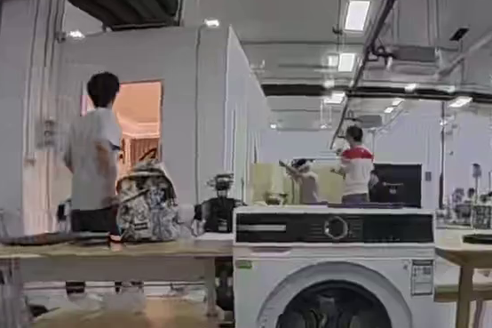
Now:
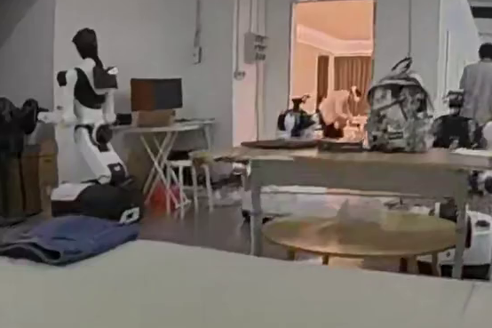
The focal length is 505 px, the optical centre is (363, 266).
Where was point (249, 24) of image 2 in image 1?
[40, 109]
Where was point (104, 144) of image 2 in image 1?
out of view
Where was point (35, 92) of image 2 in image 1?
out of view
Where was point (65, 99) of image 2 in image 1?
out of view
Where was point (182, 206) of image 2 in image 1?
out of view
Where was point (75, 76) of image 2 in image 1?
out of view
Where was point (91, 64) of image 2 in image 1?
out of view
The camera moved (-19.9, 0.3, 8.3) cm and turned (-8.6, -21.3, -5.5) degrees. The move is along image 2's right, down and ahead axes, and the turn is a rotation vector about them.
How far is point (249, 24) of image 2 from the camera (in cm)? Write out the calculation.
Match in image 1: (40, 109)
Lens distortion: too large to triangulate
Estimated depth ≈ 583.2 cm
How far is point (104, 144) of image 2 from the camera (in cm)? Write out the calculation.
Match in image 1: out of view, so can't triangulate
Estimated depth ≈ 347.7 cm
